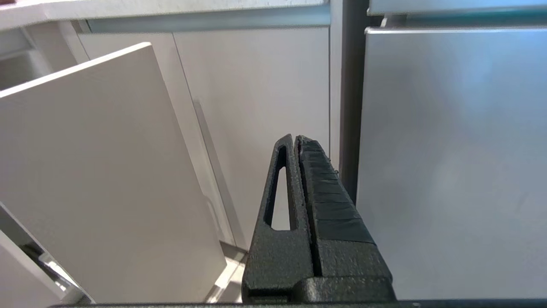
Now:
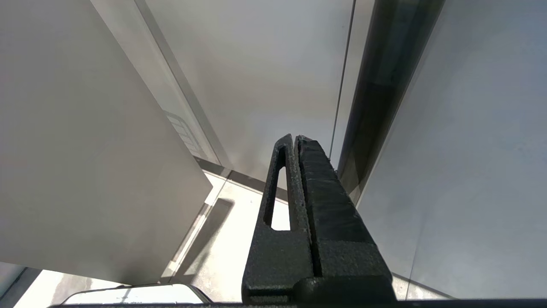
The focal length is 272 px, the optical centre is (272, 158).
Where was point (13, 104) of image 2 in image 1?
[116, 161]
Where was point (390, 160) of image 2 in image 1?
[361, 203]
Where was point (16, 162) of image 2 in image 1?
[104, 199]
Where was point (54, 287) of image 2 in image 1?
out of view
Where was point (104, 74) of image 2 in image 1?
[167, 152]
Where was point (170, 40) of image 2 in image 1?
[212, 135]
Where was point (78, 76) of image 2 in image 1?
[153, 151]
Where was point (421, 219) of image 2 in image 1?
[402, 265]
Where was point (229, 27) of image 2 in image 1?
[253, 124]
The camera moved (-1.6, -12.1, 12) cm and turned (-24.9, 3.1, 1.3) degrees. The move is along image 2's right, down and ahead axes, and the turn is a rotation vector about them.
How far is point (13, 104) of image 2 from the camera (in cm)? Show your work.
Same point in image 1: (116, 161)
Lens distortion: small
Without the rotation = (116, 161) rotated by (24.9, -3.1, -1.3) degrees = (78, 38)
Shift in y = 38 - 104 = -66 px
Pixels from centre = 38 - 158 = -120 px
Depth = (focal length * move down - pixels from centre * move ahead) / shift = (272 * (-12.1) - (-120) * 12) / (-66) = (-3291.2 - (-1440)) / (-66) = -1851.2 / (-66) = 28.0 cm
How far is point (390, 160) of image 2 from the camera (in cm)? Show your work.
Same point in image 1: (361, 203)
Lens distortion: small
Without the rotation = (361, 203) rotated by (24.9, -3.1, -1.3) degrees = (346, 81)
Shift in y = 81 - 160 = -79 px
Pixels from centre = 81 - 158 = -77 px
Depth = (focal length * move down - pixels from centre * move ahead) / shift = (272 * (-12.1) - (-77) * 12) / (-79) = (-3291.2 - (-924)) / (-79) = -2367.2 / (-79) = 30.0 cm
